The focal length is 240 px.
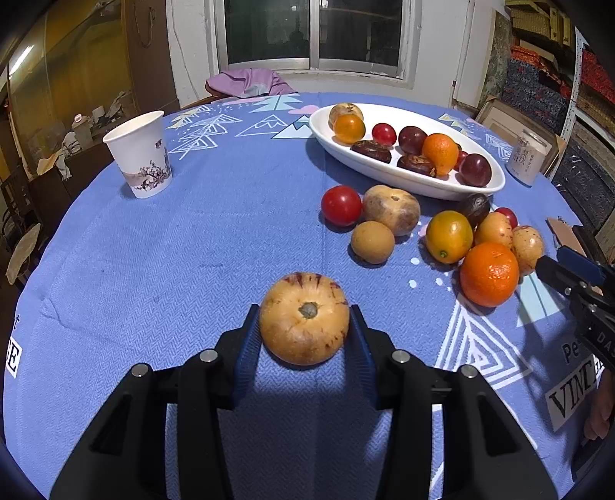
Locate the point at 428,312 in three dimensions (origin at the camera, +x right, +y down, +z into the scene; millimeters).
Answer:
(80, 37, 133)

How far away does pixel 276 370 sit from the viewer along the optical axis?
0.112m

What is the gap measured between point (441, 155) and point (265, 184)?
182 millimetres

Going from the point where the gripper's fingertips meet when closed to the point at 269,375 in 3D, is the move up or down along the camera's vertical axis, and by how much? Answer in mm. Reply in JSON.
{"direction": "down", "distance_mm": 28}

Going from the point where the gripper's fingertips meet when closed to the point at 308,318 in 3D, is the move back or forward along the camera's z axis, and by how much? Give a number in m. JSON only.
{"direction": "back", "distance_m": 0.029}

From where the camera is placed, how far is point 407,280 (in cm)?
14.9

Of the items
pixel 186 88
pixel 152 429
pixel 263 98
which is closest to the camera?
pixel 152 429

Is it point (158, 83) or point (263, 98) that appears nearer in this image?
point (263, 98)

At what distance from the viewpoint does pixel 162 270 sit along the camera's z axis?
5.98 inches

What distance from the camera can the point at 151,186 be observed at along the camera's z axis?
0.691 ft

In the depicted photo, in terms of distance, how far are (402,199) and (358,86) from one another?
4.322ft

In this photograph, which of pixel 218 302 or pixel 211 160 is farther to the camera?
pixel 211 160

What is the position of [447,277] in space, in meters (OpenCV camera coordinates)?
(0.105, 0.017, 0.150)

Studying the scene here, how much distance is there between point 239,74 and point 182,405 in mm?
1169

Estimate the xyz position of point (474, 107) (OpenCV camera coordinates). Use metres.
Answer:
(1.116, -0.954, 1.017)

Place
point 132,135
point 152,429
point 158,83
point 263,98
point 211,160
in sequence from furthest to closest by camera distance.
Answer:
point 158,83, point 263,98, point 211,160, point 132,135, point 152,429

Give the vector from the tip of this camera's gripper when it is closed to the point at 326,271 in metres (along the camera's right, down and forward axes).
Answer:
(0.015, -0.023, 0.024)

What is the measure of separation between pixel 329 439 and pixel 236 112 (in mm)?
498

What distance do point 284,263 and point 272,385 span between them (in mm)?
80

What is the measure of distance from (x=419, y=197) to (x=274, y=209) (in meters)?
0.140

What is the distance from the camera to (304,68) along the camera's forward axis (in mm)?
1075

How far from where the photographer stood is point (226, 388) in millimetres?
64

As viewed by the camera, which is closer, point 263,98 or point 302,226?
point 302,226

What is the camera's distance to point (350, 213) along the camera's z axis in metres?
0.164

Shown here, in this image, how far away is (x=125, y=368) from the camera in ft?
0.334

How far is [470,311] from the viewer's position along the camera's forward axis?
13.0 cm

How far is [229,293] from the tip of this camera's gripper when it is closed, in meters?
0.049
